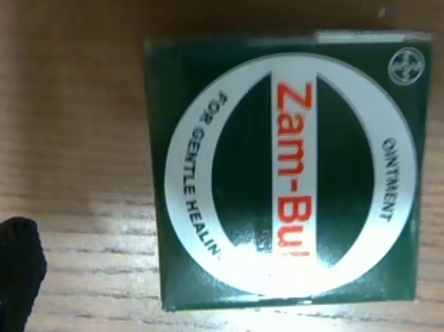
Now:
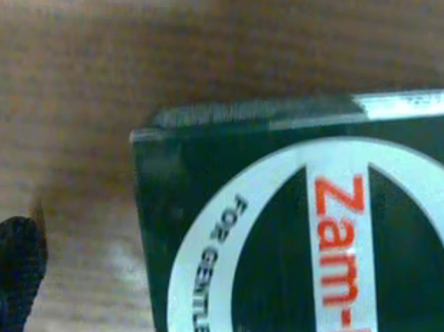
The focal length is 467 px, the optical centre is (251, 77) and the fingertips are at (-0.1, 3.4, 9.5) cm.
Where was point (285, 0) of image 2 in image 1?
out of view
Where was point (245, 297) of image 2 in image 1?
[222, 165]
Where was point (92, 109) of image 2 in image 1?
[94, 48]
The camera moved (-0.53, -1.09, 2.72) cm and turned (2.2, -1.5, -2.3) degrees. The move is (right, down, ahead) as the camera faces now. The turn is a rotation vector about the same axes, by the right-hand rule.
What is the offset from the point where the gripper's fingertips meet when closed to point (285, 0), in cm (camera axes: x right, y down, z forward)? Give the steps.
Same point in image 1: out of view, so can't triangulate
Depth ≈ 9.4 cm
Right of the camera = (x - centre x) * depth / focal length = (285 - 251) * 9.4 / 467 = 0.7 cm
Down from the camera = (y - centre y) * depth / focal length = (0 - 77) * 9.4 / 467 = -1.5 cm
From the fingertips = (right, down, depth) - fingertips = (0.7, -1.5, 9.4) - (-0.1, 3.4, 9.5) = (0.8, -4.9, -0.1) cm
Would closing now pinch that exact spot? no
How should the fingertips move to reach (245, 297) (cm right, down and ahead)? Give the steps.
Same point in image 1: (222, 165)
Lens distortion: small
Corrected for the turn = (222, 165) rotated by (-2.2, 1.5, 2.3) degrees = (230, 183)
Shift in y = 183 - 297 = -114 px
Pixels from centre = 183 - 77 = 106 px
Depth = (focal length * move down - pixels from centre * move ahead) / shift = (467 * (-1.09) - 106 * 2.72) / (-114) = (-509.03 - 288.32) / (-114) = -797.35 / (-114) = 7.0 cm
Right of the camera = (x - centre x) * depth / focal length = (245 - 251) * 7.0 / 467 = -0.1 cm
Down from the camera = (y - centre y) * depth / focal length = (297 - 77) * 7.0 / 467 = 3.3 cm
From the fingertips = (right, down, depth) - fingertips = (-0.1, 3.3, 7.0) - (-0.1, 3.4, 9.5) = (0.0, -0.1, -2.5) cm
Would closing now pinch that exact spot? maybe
